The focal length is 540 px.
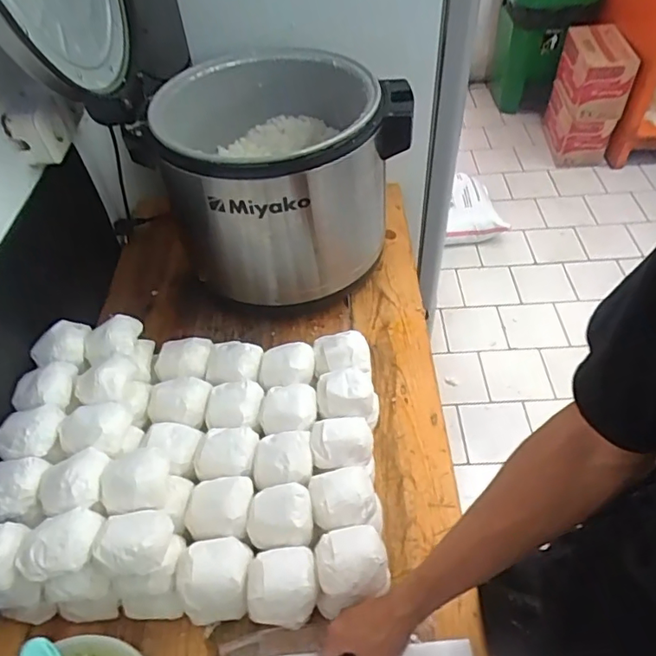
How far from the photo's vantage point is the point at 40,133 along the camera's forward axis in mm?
772

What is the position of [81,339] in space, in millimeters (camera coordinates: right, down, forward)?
(-355, 17, 782)

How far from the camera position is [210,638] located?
63.8 centimetres

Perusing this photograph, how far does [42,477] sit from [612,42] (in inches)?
94.14

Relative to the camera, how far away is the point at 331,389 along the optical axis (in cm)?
74.3

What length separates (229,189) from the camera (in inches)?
28.97

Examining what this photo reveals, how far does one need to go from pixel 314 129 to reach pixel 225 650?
84.2 centimetres

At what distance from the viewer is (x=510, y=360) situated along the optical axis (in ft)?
5.593

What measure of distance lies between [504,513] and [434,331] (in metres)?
1.308

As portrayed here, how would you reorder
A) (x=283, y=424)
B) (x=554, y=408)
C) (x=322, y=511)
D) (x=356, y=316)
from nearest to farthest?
(x=322, y=511) < (x=283, y=424) < (x=356, y=316) < (x=554, y=408)

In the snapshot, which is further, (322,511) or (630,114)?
(630,114)

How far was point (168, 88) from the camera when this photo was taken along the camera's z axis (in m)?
0.887

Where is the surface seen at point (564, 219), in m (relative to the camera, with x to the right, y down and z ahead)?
(0.926, -0.425, 2.118)

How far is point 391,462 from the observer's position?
2.501ft

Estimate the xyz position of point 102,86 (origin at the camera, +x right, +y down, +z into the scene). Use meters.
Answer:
(-0.322, -0.344, 0.773)

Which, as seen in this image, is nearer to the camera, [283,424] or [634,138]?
[283,424]

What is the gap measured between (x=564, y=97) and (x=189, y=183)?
197.1cm

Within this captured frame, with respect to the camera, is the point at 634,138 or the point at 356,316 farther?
the point at 634,138

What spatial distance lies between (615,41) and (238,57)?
1.829 m

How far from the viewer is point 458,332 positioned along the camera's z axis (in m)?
1.767

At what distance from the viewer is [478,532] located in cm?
49.5

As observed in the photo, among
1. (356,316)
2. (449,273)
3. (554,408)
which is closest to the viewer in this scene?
(356,316)

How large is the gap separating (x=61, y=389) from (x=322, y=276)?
0.417 m
